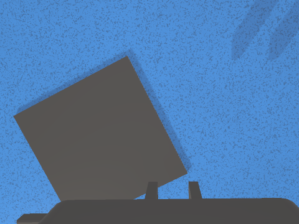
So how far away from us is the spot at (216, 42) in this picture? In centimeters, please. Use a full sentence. Relative to the camera, the spot at (216, 42) sits at a depth of 17 centimeters.
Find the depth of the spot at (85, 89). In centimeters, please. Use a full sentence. In camera coordinates, the spot at (85, 89) has a depth of 18 centimeters.
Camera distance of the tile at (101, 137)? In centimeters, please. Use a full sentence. Seen from the camera, the tile at (101, 137) lies at a depth of 19 centimeters.
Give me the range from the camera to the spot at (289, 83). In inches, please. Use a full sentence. The distance from the camera to the spot at (289, 83) is 7 inches.
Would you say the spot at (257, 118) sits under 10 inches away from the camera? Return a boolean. true
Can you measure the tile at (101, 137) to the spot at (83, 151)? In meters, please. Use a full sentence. From the tile at (101, 137) to the spot at (83, 151) it is 0.02 meters.
